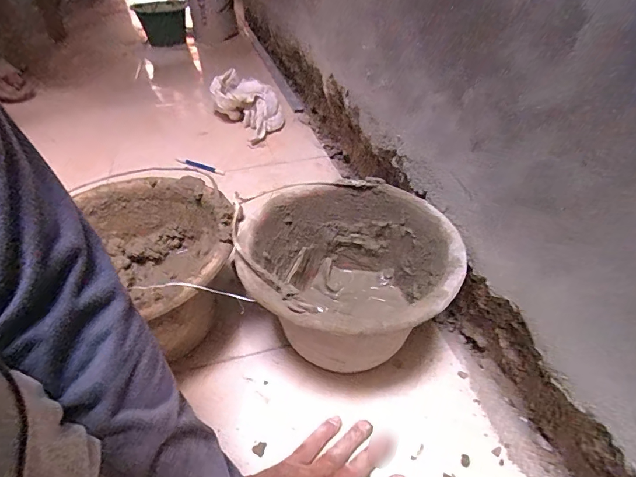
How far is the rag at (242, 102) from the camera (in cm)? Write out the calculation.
Edges: (217, 75), (276, 131)
Physical size: about 22.8 cm
Apparent size = sqrt((276 - 217)^2 + (131 - 75)^2) = 81 px
Focal length: about 390 px
Distance from the camera = focal length * physical size / apparent size = 390 * 22.8 / 81 = 109.8 cm
